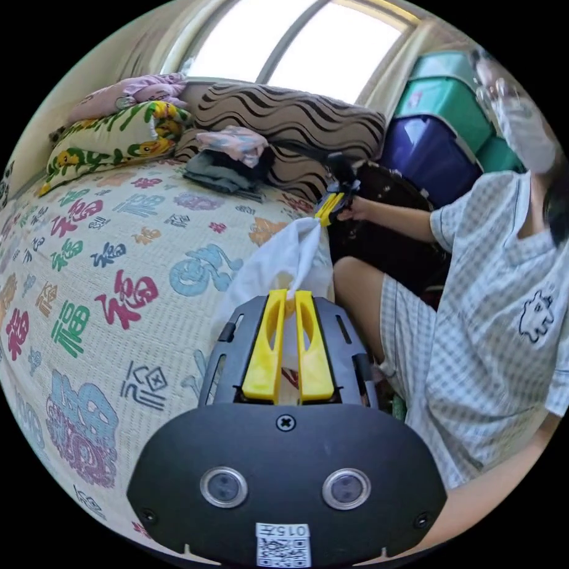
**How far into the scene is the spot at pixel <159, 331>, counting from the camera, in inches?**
About 9 inches from the camera.

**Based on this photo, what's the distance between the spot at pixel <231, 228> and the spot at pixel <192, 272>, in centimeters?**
roughly 20 centimeters

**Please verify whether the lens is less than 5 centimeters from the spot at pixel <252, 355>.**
no

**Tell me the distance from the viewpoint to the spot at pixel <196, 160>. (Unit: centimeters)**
About 56 centimeters.

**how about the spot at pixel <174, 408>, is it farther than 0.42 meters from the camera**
no

